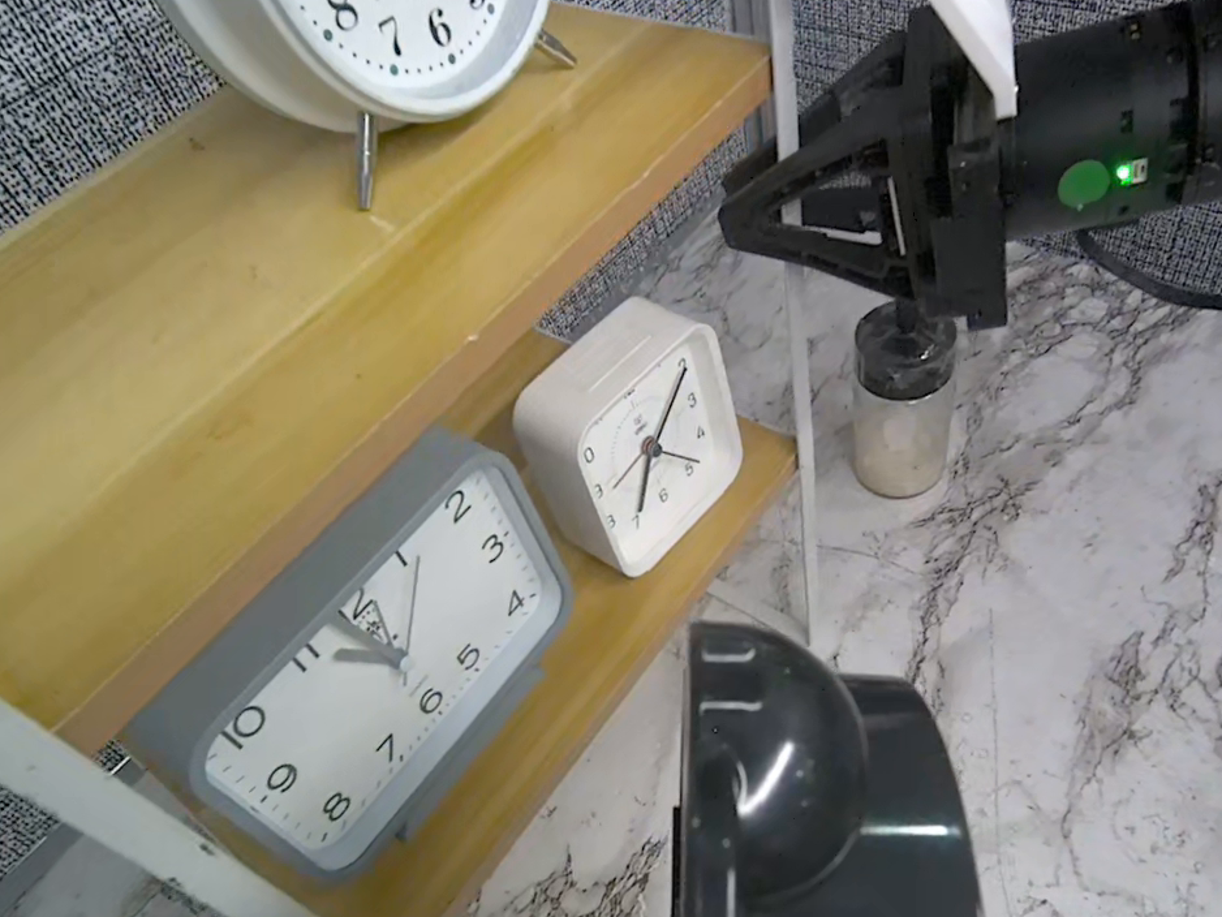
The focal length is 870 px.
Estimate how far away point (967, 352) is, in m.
0.67
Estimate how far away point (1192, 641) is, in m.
0.52
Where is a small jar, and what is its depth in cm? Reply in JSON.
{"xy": [903, 452], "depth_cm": 56.4}
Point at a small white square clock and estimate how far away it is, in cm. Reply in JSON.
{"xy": [625, 420], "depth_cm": 34.6}
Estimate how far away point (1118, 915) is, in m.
0.44
